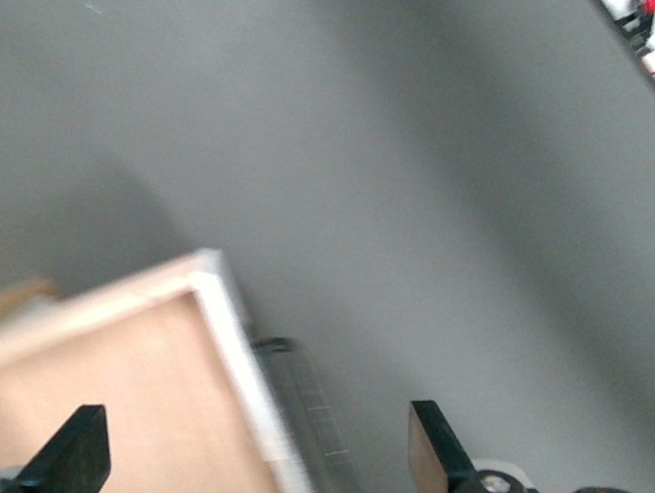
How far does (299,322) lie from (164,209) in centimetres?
17.4

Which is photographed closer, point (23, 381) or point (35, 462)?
point (35, 462)

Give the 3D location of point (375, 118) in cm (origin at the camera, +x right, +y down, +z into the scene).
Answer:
(4.4, -12.0, 48.8)

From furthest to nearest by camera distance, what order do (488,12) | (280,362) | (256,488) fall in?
(280,362) → (488,12) → (256,488)

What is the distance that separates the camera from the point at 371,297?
52.6 cm

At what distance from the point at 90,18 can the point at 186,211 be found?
192 mm

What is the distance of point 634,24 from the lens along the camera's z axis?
49.4cm

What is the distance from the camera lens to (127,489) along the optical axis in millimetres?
416

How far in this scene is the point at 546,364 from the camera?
1.839 feet

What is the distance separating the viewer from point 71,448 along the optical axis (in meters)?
0.123

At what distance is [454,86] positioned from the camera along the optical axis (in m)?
0.489

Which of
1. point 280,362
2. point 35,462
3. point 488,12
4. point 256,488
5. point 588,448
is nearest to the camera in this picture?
point 35,462

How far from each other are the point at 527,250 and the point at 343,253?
186mm

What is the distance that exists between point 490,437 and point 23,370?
46.6cm

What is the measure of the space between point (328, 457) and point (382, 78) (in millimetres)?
395

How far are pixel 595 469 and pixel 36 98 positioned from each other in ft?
2.283

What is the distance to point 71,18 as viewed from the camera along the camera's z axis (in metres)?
0.441

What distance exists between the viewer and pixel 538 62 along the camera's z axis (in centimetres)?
49.2

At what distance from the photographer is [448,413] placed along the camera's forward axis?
1.845 feet

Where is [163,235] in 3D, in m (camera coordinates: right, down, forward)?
(-0.159, -0.010, 0.491)

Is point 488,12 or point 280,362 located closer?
point 488,12

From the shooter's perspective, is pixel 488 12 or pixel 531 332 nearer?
pixel 488 12

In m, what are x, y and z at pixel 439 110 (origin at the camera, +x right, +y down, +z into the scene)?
(0.105, -0.128, 0.493)
